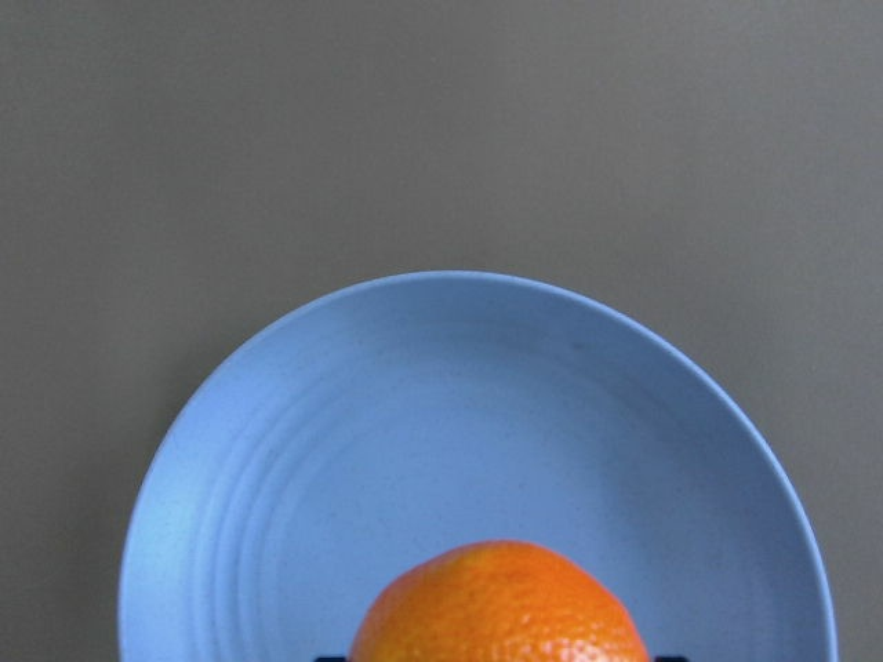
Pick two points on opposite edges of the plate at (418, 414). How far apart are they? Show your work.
True size ≈ 20.3 cm
Opposite edges: (151, 466), (780, 466)
Apparent size = 780 − 151 = 629 px
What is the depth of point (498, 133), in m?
0.238
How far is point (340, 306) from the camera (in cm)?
21.4
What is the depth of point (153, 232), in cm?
26.1
